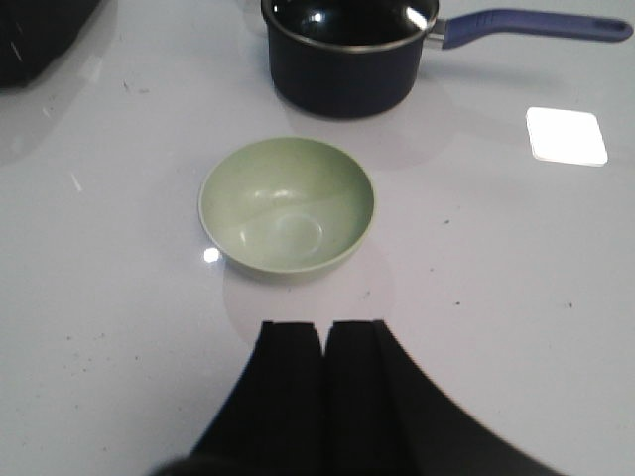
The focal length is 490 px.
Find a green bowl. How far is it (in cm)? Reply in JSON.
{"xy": [288, 203], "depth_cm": 44.6}
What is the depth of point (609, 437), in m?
0.331
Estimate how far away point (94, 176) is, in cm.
45.4
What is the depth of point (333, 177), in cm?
42.3
